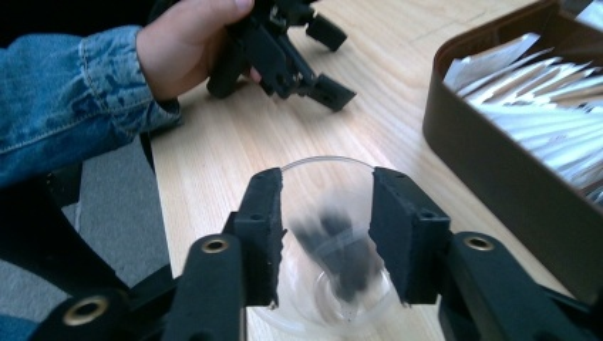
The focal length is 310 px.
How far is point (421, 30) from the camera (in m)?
0.337
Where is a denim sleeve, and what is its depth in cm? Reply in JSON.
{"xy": [78, 105], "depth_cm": 24.6}
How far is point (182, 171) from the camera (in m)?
0.281
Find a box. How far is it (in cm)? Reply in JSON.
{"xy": [546, 212], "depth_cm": 15.8}
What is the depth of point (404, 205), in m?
0.080
